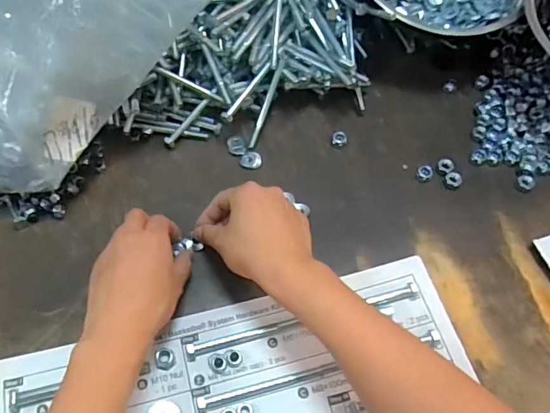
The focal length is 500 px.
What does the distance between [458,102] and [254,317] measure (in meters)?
0.354

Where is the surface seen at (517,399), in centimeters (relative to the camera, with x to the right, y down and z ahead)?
(20.6, 16.5, 43.9)

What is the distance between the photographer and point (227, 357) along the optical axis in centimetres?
42.7

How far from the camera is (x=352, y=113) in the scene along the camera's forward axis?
1.904 feet

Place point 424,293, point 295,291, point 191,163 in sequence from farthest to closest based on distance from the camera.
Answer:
point 191,163 → point 424,293 → point 295,291

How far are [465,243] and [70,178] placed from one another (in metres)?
0.406

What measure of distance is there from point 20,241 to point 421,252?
0.395 meters

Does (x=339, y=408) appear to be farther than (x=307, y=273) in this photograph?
Yes

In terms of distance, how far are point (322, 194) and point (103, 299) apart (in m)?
0.248

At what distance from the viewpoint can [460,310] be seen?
47.3cm

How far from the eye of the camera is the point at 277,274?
1.242 ft

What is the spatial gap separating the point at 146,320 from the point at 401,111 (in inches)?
15.10

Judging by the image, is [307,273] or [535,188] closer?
[307,273]

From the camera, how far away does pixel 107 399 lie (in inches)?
12.88

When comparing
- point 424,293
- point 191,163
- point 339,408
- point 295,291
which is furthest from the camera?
point 191,163

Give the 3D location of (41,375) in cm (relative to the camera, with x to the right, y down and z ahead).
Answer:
(-19.9, 14.4, 41.2)

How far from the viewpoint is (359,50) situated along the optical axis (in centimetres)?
58.2

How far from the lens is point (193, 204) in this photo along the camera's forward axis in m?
0.507

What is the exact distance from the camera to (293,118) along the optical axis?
571mm

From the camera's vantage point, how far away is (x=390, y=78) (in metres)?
0.610

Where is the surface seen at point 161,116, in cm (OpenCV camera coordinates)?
(-12.6, -10.0, 54.6)

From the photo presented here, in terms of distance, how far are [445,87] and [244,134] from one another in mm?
250
